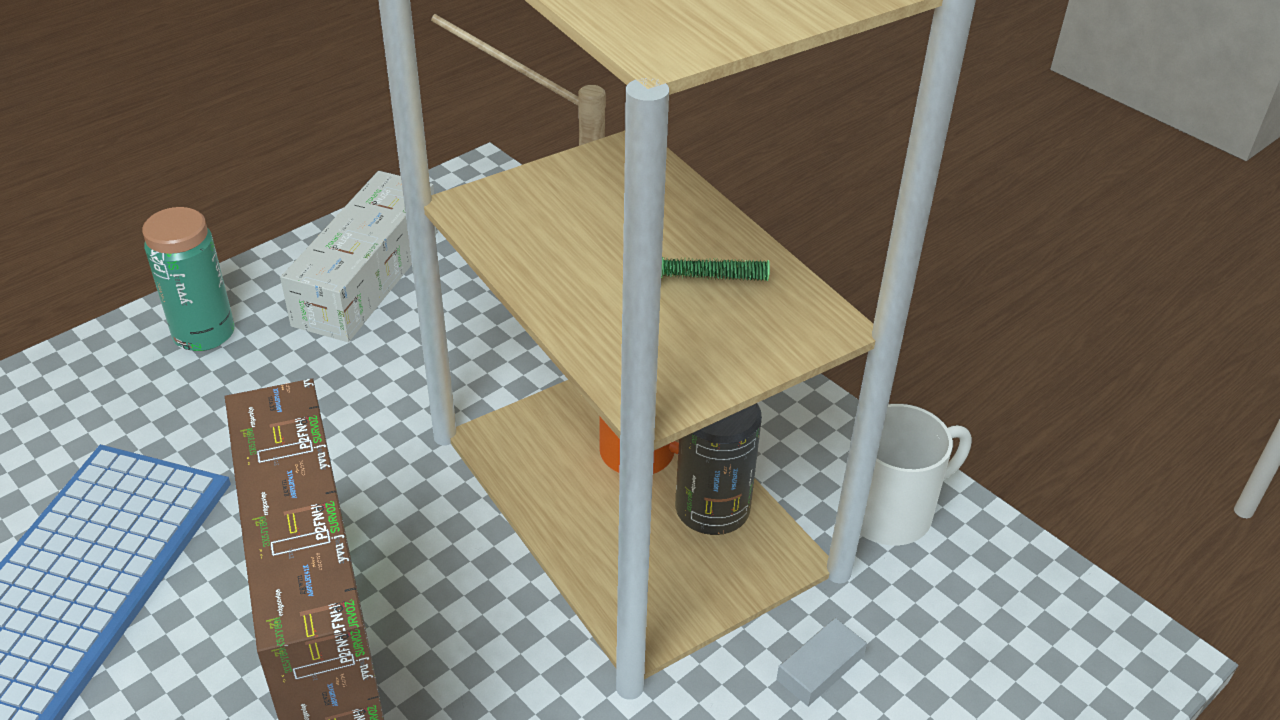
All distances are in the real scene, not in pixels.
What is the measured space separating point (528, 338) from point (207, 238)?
12.64 inches

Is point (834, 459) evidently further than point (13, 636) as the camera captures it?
Yes

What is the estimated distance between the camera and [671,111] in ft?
9.12

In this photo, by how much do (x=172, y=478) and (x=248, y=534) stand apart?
43.4 cm

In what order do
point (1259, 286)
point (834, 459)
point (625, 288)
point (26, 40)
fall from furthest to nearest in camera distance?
point (26, 40), point (1259, 286), point (834, 459), point (625, 288)

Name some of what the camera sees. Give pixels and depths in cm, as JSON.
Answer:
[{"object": "bolt", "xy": [717, 269], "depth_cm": 92.5}]

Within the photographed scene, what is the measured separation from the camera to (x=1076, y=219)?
8.270ft

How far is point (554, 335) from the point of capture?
892mm

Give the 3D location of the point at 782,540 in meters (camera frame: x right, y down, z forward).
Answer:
(0.122, 0.155, 1.097)

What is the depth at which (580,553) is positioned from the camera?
108.2cm

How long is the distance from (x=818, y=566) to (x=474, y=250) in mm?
394

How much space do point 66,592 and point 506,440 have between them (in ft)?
1.27

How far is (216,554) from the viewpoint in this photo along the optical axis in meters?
1.08

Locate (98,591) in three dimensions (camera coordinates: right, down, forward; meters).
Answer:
(-0.437, 0.187, 1.031)

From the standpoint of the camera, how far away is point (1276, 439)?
6.078 ft

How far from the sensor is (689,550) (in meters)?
1.09

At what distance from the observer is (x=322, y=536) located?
2.394 feet

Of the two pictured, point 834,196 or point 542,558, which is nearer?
point 542,558
